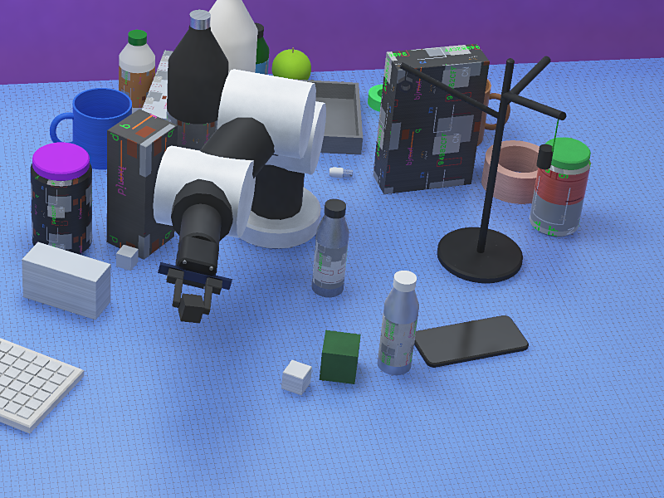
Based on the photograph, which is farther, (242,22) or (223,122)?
(242,22)

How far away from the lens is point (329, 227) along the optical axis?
246.9 centimetres

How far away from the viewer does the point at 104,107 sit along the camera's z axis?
109.60 inches

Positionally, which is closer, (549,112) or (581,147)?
(549,112)

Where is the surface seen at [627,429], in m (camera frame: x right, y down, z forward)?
(0.391, 0.239, 2.355)

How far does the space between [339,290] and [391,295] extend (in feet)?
0.654

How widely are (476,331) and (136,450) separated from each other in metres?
0.525

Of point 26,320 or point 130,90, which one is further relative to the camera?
point 130,90

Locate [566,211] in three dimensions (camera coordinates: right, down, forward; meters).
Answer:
(0.351, -0.057, 2.663)

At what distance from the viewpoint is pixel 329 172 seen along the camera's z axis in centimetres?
277.3

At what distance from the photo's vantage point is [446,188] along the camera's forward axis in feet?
9.120

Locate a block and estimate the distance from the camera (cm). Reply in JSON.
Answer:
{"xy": [339, 357], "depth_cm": 236.0}

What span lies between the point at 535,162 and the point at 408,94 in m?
0.275

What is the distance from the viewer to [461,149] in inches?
108.13

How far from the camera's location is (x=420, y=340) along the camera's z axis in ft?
8.064

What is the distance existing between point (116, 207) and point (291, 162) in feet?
0.850

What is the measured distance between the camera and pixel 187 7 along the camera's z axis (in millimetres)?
3012

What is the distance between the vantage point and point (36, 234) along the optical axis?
100.15 inches
